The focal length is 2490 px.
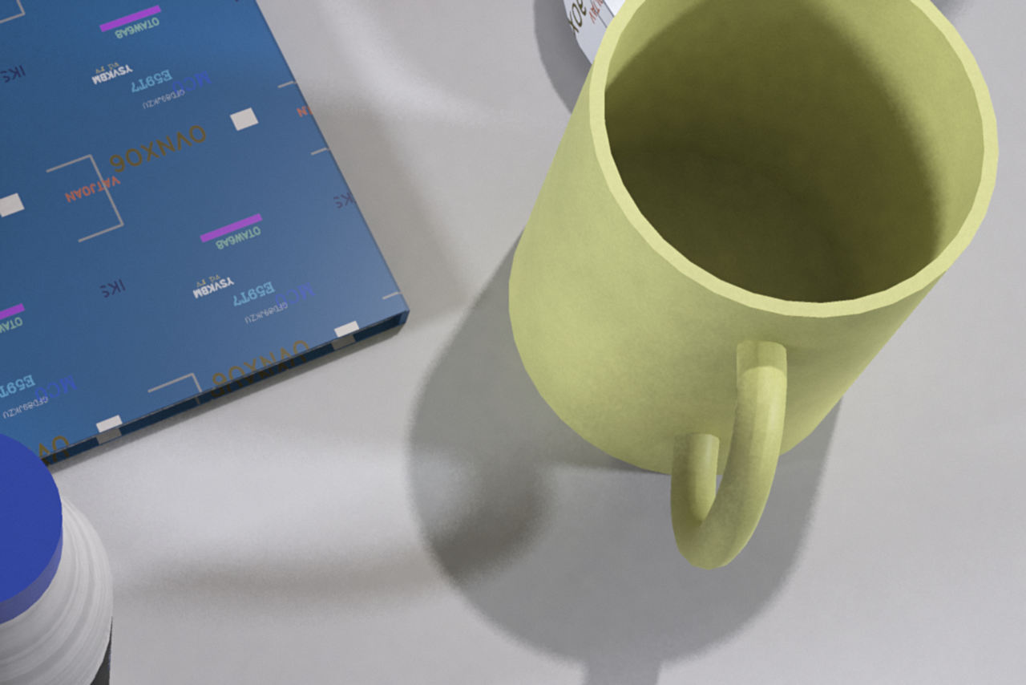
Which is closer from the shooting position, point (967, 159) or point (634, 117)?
point (967, 159)

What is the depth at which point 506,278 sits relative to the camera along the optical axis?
59.1cm

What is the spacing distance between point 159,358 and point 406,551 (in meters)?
0.07

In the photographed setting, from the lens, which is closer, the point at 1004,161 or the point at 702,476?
the point at 702,476

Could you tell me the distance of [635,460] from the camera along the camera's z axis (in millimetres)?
576

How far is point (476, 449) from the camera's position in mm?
574

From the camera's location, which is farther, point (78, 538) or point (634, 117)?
point (634, 117)

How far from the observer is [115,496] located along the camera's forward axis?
556mm

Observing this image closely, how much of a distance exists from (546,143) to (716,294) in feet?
0.42

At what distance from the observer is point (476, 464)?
0.57 meters

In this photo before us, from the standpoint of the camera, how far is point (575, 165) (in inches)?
20.06

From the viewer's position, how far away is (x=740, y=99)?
0.58 metres

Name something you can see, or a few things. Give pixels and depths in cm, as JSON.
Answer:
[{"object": "mug", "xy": [761, 201], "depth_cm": 60.5}]

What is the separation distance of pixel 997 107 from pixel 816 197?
0.210 feet

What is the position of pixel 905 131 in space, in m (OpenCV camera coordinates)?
(0.086, -0.046, 0.547)

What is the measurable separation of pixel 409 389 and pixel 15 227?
0.10 m

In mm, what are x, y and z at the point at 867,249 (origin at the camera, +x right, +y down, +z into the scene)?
(83, -22, 582)

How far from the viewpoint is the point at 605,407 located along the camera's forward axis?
0.56m
